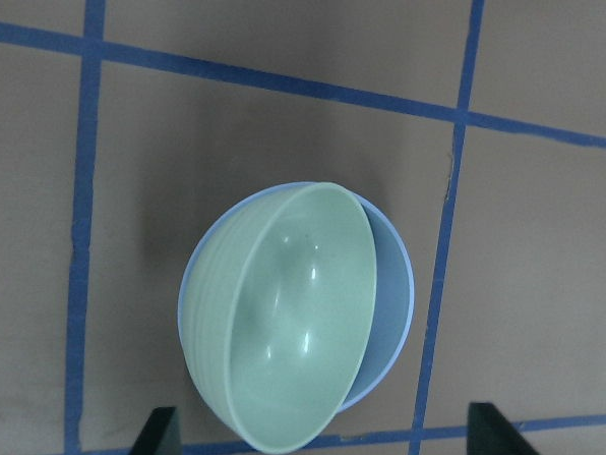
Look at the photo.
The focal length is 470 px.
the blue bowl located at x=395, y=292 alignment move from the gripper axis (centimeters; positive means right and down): [5.3, -1.6]
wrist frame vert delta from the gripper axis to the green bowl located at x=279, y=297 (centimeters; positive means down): -0.9
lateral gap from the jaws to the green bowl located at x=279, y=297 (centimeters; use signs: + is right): -1.6
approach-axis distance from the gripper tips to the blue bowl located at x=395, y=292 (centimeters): 12.3
